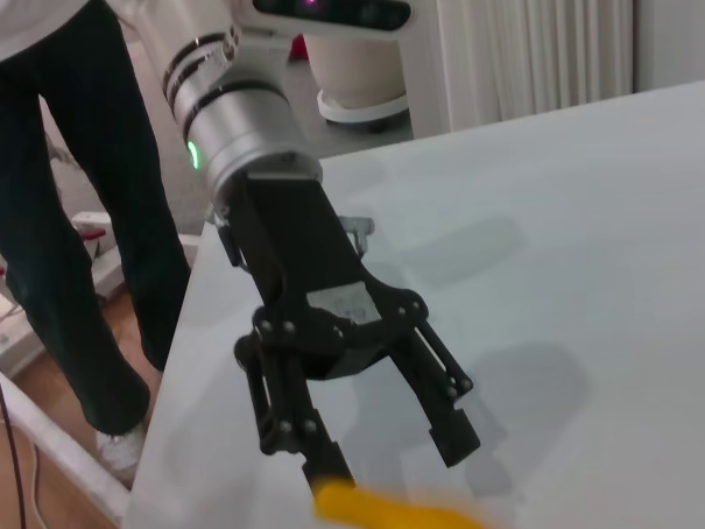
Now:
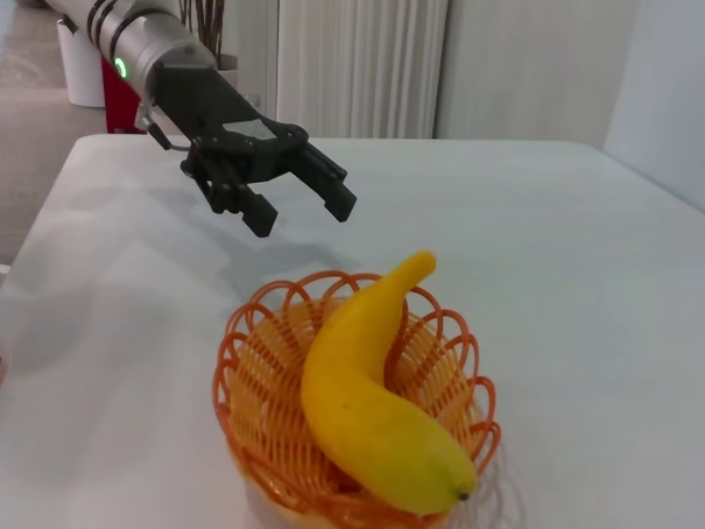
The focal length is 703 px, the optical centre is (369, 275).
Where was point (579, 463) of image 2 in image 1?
out of view
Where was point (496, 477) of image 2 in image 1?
out of view
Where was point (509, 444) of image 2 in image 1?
out of view
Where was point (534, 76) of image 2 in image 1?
out of view
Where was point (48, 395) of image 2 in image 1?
out of view
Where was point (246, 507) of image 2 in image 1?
out of view
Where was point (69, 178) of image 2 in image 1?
[204, 266]
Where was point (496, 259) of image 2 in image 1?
out of view
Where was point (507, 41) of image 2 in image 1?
out of view
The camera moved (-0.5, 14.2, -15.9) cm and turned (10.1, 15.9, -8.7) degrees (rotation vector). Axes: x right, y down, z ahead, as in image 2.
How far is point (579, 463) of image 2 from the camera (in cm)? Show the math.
Same point in image 1: out of view, so can't triangulate
Depth by eye ~ 34.6 cm
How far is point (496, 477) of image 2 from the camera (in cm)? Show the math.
Same point in image 1: out of view, so can't triangulate
Depth by eye ~ 33.3 cm
